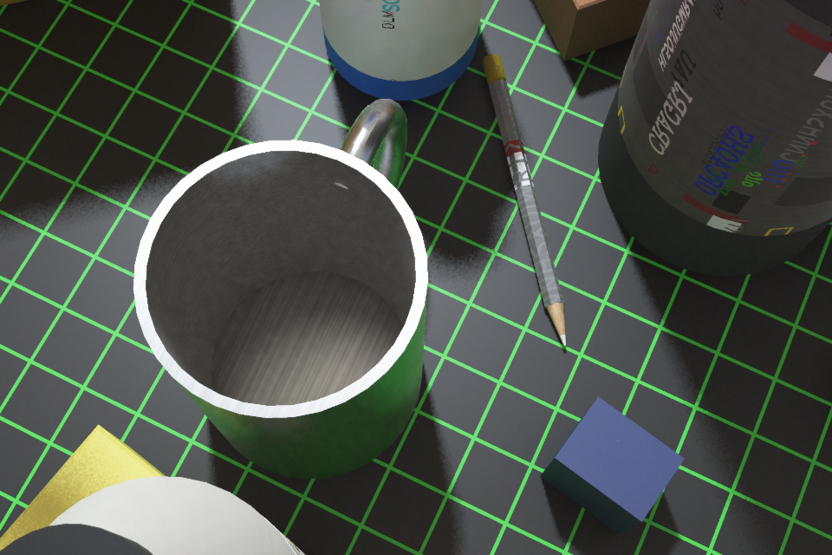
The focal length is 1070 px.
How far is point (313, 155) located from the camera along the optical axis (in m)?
0.287

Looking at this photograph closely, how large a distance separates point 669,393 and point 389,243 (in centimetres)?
12.0

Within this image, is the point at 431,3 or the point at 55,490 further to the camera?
the point at 431,3

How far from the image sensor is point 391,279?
34.6cm

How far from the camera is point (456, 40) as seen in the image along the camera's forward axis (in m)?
0.378

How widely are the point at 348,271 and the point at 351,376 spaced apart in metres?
0.036

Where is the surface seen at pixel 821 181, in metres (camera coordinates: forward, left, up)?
(0.306, -0.115, 0.027)

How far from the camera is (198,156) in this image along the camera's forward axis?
39.7 cm

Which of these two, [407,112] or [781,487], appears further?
[407,112]

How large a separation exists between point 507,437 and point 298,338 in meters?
0.079

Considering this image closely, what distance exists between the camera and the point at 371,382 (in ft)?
0.871

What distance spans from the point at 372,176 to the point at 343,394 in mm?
59

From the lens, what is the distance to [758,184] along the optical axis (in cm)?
31.2

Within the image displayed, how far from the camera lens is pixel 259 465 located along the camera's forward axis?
35.6 cm

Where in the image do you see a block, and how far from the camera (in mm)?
(612, 467), 324 mm

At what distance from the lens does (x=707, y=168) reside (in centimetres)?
31.7

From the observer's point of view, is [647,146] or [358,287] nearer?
[647,146]

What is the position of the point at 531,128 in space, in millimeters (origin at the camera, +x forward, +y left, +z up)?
(402, -43, 56)
